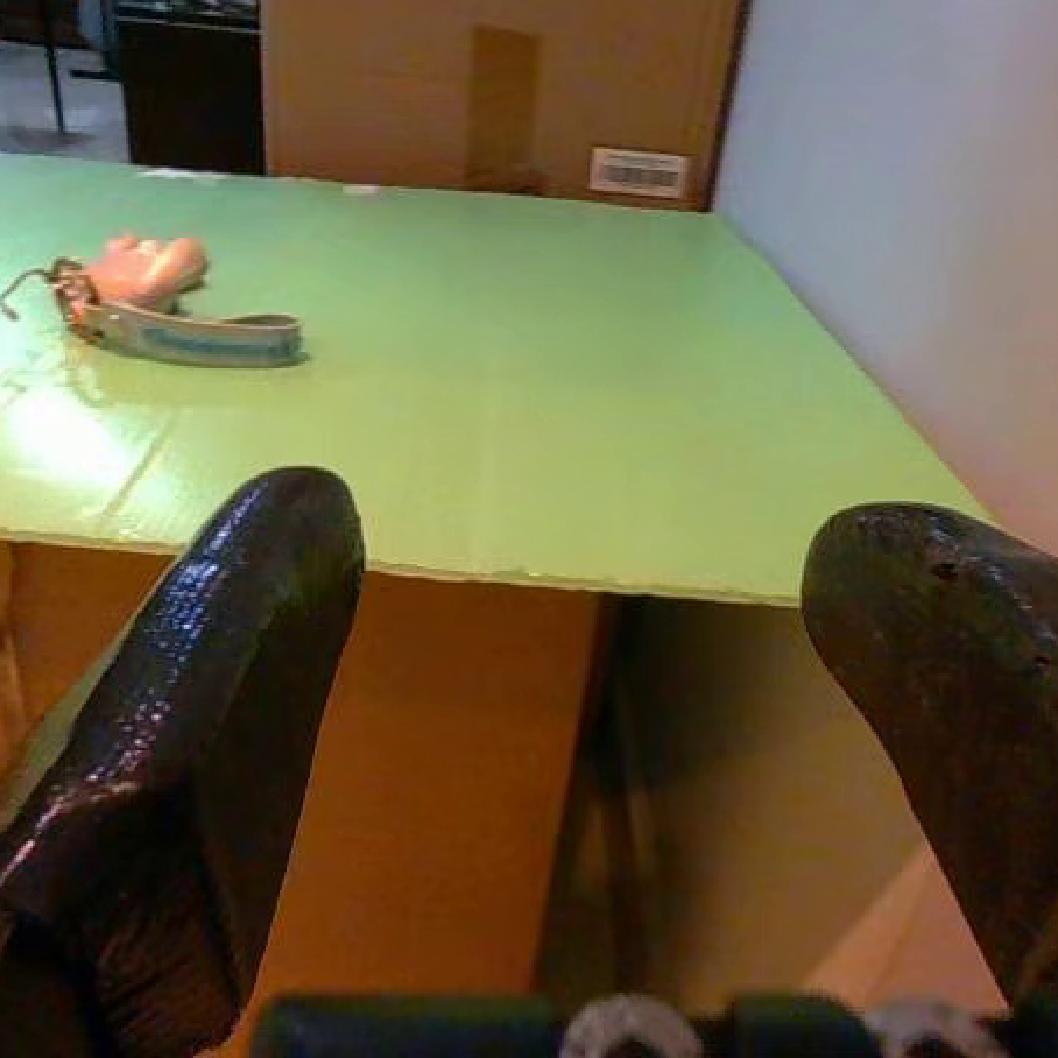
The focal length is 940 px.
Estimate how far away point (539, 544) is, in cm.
25.8
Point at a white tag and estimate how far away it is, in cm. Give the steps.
Location: (618, 171)
Opposite edges: (590, 168), (685, 178)
Apparent size = sqrt((685 - 590)^2 + (178 - 168)^2) = 96 px
Real size: about 7.4 cm
Depth = focal length * real size / apparent size = 940 * 7.4 / 96 = 72.5 cm
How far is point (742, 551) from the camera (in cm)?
26.4
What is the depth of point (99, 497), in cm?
26.1
